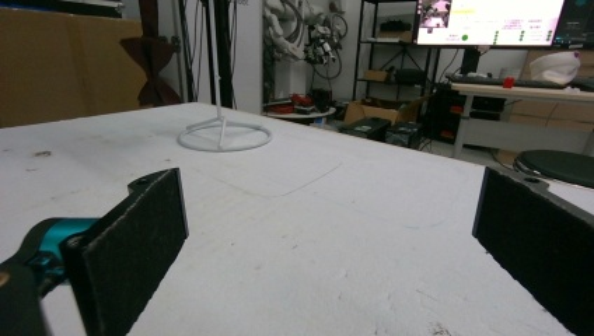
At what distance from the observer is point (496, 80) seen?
1.28 meters

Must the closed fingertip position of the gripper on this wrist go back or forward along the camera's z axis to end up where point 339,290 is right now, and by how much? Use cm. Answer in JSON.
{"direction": "forward", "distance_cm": 6.8}

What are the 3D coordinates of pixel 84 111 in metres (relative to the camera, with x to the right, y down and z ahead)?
(-1.116, -0.296, 1.590)

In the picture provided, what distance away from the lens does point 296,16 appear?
2789 millimetres

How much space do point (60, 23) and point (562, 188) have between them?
1.94 meters

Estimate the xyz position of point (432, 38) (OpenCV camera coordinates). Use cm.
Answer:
(68.3, -65.3, 153.1)

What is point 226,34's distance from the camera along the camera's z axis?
119.0cm

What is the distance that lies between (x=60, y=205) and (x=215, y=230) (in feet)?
0.48

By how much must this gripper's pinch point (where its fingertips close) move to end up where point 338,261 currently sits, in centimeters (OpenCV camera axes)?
(1.9, 5.6, 9.1)

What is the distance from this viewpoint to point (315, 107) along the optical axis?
10.191ft

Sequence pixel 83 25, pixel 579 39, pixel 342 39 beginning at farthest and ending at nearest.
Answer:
pixel 342 39, pixel 83 25, pixel 579 39

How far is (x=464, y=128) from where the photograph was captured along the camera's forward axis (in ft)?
5.33

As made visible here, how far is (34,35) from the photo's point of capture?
1400 millimetres

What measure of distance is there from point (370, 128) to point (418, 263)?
1550 mm

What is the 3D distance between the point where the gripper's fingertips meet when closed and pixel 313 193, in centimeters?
18.4

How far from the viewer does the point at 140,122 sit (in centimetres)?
53.2

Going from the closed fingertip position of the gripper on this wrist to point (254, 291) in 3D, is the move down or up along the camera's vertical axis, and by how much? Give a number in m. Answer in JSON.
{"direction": "down", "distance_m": 0.066}

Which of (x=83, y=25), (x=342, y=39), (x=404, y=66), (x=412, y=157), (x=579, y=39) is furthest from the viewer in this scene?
(x=342, y=39)

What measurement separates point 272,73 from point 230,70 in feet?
5.96

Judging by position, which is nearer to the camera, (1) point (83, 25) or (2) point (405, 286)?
(2) point (405, 286)

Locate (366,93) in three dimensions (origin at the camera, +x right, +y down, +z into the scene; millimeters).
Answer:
(737, -791, 3236)

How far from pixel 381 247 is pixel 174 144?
0.32 metres

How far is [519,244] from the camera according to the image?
72 mm

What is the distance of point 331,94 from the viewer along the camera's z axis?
3.42 m

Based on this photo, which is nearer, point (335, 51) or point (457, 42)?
point (457, 42)

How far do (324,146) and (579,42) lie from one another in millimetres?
1575

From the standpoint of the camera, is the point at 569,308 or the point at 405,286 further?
the point at 405,286
